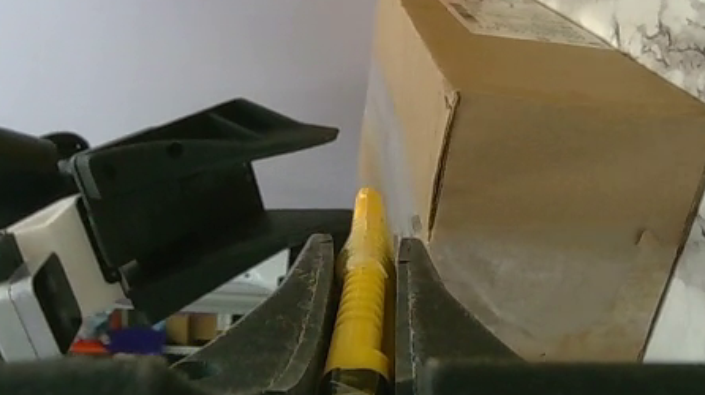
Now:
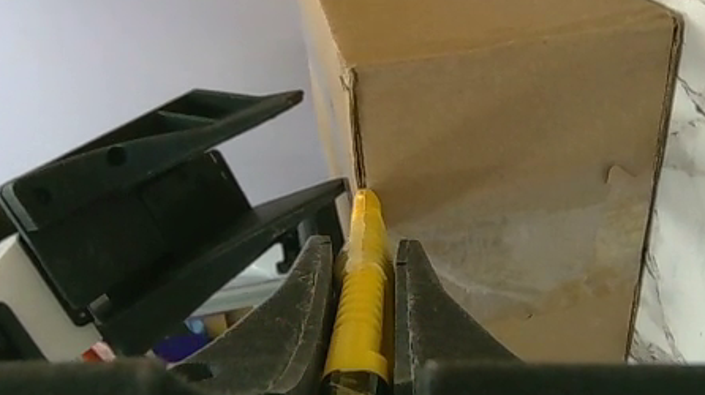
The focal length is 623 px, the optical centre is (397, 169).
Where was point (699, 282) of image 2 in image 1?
hidden
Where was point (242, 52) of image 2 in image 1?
[288, 77]
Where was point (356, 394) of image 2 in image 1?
on the gripper
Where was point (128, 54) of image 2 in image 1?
[184, 53]
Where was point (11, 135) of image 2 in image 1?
[56, 99]
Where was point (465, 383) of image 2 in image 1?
on the gripper
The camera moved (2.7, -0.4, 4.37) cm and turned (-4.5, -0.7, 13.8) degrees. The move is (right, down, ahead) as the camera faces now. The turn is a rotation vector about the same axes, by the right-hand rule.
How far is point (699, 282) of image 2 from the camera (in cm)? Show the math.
Same point in image 1: hidden, so can't triangulate
Depth: about 20.3 cm
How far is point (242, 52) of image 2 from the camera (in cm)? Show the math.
Same point in image 1: (288, 77)
Lens distortion: small
Corrected for the turn = (288, 77) rotated by (4.5, 0.7, -13.8) degrees = (269, 55)
Disparity in x = 269 - 242 = 27 px
Pixels from centre = 269 - 397 = -128 px
Depth = (focal length * move right - pixels from centre * move ahead) / disparity = (623 * 2.7 - (-128) * 4.37) / 27 = (1682.1 - (-559.36)) / 27 = 2241.46 / 27 = 83.0 cm
